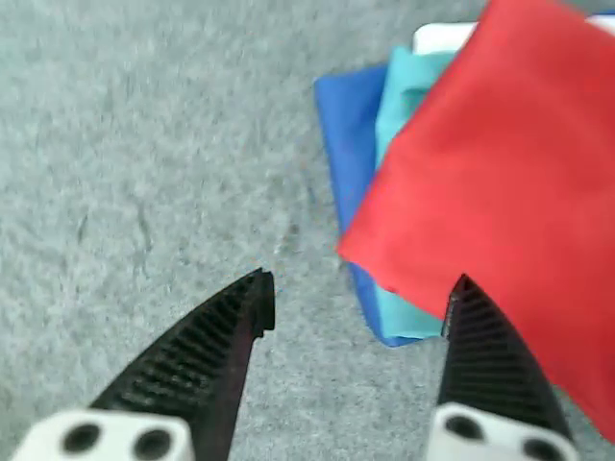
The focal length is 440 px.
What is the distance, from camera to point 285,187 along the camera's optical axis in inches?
9.91

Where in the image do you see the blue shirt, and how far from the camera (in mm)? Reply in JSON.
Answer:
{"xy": [347, 144], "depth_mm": 230}

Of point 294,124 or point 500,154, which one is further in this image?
point 294,124

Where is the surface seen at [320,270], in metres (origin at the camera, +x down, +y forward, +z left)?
(0.028, 0.257, -0.011)

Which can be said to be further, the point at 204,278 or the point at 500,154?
the point at 204,278

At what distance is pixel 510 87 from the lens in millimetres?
177

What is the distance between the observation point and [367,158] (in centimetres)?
22.7

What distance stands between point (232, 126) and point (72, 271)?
0.448 feet

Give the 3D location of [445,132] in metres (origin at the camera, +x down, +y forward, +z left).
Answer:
(-0.038, 0.184, -0.060)

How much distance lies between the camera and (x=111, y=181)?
0.26 meters

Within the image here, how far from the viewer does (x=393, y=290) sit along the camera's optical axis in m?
0.20

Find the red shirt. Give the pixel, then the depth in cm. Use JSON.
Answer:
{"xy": [501, 182], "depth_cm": 18.2}

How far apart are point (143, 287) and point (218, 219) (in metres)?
0.07

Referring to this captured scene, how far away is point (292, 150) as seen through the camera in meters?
0.25

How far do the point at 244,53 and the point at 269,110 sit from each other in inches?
1.34

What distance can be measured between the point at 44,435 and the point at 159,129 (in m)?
0.21

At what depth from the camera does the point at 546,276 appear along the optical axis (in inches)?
7.25

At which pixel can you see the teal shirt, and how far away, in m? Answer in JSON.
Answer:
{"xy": [408, 96], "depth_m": 0.208}

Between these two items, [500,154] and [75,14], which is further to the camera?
[75,14]

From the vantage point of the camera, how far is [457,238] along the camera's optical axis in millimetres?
187
